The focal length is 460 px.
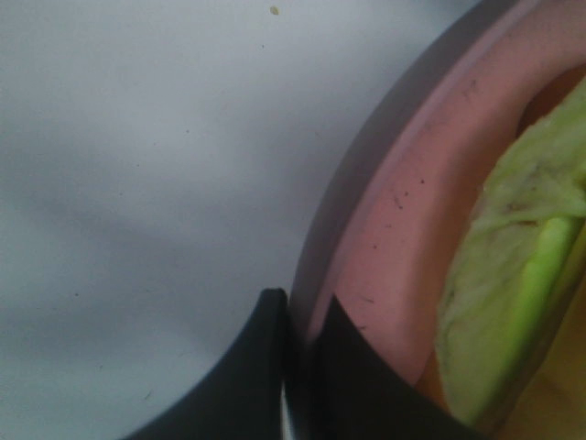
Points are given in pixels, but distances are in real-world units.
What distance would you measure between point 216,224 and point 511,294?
0.15 metres

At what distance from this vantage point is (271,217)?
242 mm

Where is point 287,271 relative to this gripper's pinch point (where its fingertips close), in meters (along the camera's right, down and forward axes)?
(-0.003, 0.008, 0.138)

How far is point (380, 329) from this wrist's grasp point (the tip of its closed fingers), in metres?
0.02

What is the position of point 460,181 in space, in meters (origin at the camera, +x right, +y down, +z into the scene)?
(0.041, -0.005, 0.112)

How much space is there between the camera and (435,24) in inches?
9.38

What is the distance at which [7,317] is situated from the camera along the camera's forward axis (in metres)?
0.21

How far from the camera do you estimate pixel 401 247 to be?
4.47 inches

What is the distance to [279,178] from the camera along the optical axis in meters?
0.23

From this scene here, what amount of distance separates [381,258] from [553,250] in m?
0.04

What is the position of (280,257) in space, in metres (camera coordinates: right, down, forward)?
(-0.006, 0.031, 0.253)

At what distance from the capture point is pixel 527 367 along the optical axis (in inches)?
4.16

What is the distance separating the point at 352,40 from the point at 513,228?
148mm

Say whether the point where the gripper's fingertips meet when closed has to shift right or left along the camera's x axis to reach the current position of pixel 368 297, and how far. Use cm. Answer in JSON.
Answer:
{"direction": "right", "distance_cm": 1.9}

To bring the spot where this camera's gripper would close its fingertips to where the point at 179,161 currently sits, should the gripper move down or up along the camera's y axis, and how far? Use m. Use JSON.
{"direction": "up", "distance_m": 0.050}

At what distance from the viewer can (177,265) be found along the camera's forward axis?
0.23 m

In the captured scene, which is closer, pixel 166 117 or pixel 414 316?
pixel 414 316

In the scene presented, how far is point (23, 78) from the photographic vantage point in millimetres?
180

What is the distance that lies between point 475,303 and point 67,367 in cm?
20.4

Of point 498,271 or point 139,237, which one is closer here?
point 498,271

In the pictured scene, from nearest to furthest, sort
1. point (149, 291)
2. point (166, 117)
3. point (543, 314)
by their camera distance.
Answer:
point (543, 314)
point (166, 117)
point (149, 291)

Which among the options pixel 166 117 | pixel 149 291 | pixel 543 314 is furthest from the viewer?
pixel 149 291

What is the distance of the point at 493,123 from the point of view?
0.355 ft

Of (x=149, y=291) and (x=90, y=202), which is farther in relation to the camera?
(x=149, y=291)

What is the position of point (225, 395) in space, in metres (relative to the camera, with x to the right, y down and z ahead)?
(-0.010, 0.030, 0.070)

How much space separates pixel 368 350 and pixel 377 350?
0.04 m

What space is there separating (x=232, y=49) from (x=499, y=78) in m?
0.13
